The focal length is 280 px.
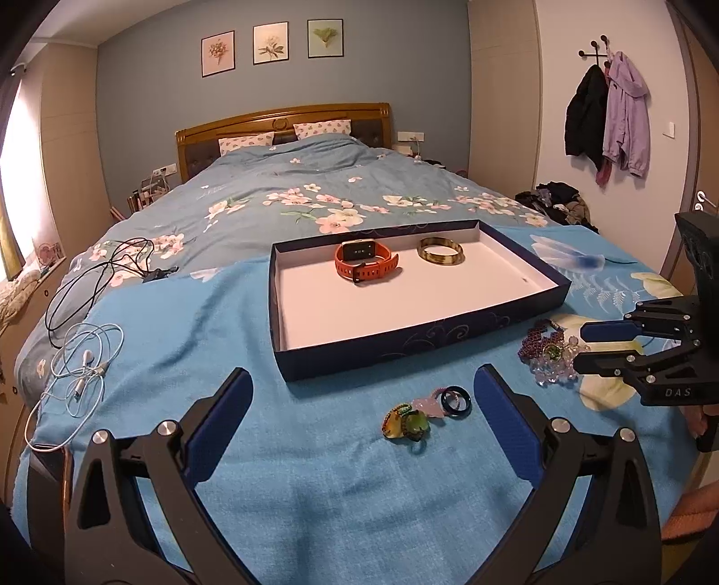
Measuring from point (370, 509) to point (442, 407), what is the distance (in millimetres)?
83

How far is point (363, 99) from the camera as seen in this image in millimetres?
1934

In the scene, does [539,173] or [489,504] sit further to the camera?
[539,173]

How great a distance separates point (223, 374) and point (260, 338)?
4.8 centimetres

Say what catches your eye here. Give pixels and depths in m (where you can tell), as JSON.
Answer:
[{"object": "tray", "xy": [517, 317], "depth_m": 0.231}, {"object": "orange watch band", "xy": [365, 268]}, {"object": "amber bangle", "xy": [440, 251]}]

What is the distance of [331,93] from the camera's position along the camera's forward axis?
1.852 metres

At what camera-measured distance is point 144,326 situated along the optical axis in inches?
9.17

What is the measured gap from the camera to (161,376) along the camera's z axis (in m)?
0.180

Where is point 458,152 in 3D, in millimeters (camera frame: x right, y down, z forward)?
(944, -1355, 2375)

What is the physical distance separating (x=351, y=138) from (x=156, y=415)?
2066 millimetres

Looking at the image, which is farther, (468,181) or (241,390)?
(468,181)

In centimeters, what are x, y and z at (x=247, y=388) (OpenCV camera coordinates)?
(-4.7, 4.0, 10.3)

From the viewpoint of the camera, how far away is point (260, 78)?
5.360ft

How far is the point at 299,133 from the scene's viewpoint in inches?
72.16

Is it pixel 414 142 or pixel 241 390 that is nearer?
pixel 241 390

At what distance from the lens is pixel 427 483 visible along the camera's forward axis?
12.6cm

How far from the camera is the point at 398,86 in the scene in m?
1.913

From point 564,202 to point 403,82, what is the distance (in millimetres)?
1657
